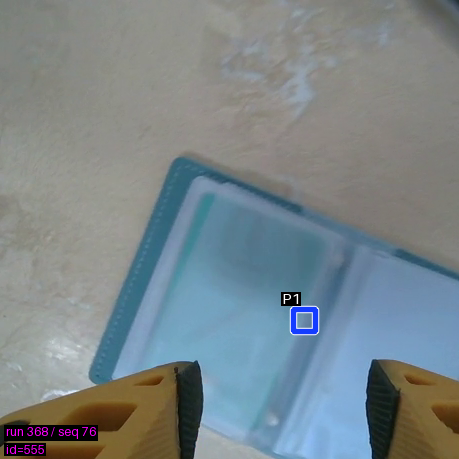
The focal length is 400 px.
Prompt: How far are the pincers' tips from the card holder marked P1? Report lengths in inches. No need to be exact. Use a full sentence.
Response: The distance separating the card holder marked P1 from the fingertips is 3 inches.

